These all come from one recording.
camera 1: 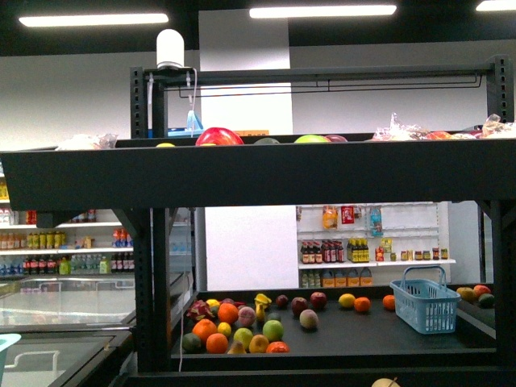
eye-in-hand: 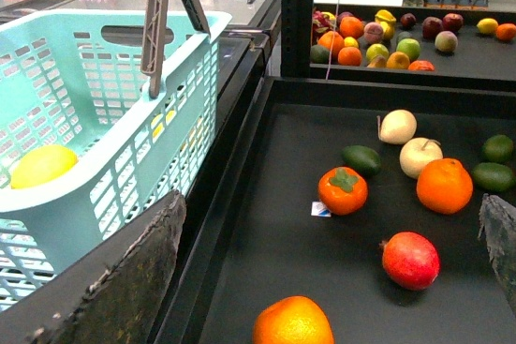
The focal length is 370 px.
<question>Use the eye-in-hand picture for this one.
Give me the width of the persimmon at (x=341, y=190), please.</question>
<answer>82 mm</answer>
